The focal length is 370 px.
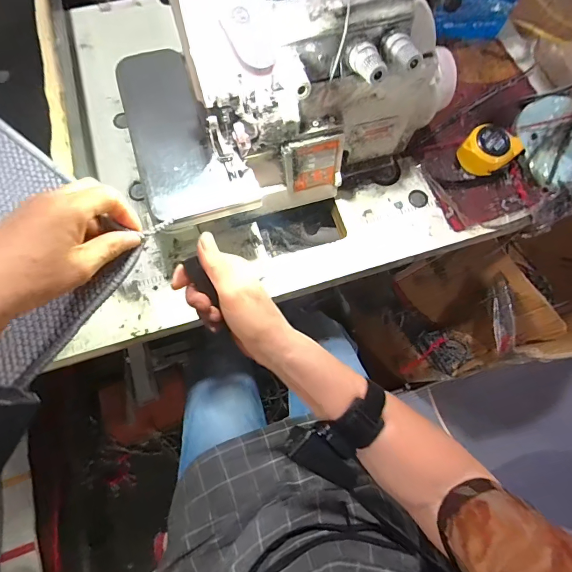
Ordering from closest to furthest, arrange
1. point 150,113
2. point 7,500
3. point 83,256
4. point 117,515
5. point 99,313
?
1. point 83,256
2. point 150,113
3. point 99,313
4. point 7,500
5. point 117,515

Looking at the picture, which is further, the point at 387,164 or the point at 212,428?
the point at 212,428

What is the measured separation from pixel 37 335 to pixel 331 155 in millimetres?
334

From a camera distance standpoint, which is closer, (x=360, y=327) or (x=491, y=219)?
(x=491, y=219)

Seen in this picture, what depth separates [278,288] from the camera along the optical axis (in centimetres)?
45.6

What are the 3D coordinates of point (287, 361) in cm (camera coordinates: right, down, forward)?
(0.1, 6.6, 32.5)

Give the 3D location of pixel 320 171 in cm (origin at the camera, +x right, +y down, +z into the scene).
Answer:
(4.0, -13.4, 43.2)

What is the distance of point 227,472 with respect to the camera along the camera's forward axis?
1.654ft

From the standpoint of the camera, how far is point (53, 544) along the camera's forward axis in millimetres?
682

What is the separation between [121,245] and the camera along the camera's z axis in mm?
297

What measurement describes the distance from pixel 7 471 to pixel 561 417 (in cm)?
124.7

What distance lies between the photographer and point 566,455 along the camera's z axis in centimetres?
93.1

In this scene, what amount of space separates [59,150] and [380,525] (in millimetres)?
511

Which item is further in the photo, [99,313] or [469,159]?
[469,159]

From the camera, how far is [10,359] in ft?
0.949

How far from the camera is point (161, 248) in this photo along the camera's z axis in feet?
1.510

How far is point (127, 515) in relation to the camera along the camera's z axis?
40.77 inches

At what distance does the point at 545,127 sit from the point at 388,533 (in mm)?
546

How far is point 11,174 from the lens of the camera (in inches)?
13.12

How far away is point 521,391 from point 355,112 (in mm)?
921

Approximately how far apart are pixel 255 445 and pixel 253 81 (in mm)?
460

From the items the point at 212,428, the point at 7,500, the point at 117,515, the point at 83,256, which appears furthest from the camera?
the point at 117,515

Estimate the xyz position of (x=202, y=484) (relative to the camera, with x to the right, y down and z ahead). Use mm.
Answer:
(-114, 270, 500)
